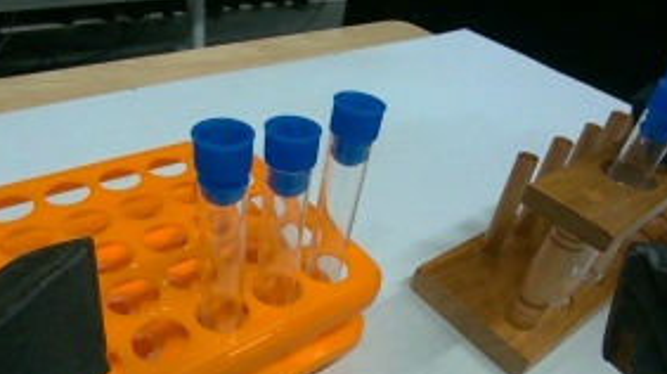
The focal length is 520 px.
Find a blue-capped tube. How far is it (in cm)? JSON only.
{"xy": [292, 133], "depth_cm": 14.3}
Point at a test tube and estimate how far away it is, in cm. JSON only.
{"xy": [223, 136], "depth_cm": 13.6}
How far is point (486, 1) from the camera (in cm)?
114.5
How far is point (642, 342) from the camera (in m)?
0.074
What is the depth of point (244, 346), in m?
0.170
